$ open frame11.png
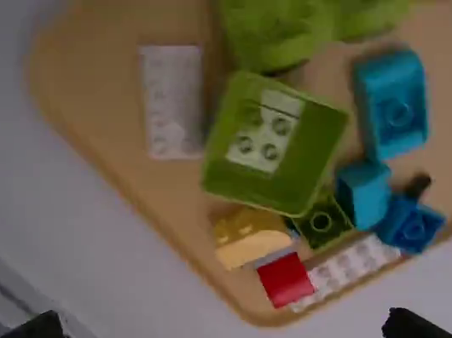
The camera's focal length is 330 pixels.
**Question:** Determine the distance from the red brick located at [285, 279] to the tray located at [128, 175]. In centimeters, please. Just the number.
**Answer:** 13.1

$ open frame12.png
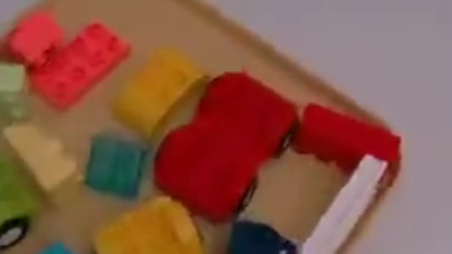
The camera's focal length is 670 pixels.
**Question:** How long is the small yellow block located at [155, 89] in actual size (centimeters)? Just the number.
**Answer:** 6.1

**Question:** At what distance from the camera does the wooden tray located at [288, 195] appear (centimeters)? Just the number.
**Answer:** 43.2

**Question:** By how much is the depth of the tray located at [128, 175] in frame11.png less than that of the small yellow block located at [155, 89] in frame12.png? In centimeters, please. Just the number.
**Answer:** 21.1

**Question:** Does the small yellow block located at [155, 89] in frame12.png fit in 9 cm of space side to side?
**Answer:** yes

